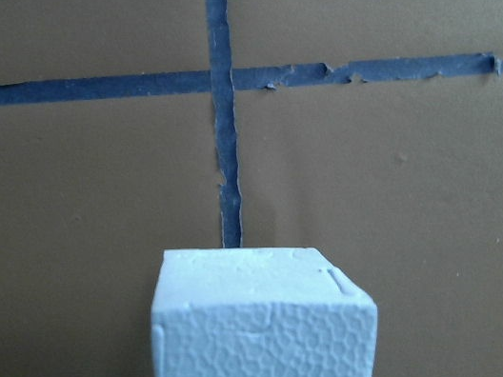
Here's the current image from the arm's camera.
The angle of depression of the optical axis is 80°.
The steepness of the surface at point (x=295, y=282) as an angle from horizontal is 84°.
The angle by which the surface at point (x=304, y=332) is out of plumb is 86°.
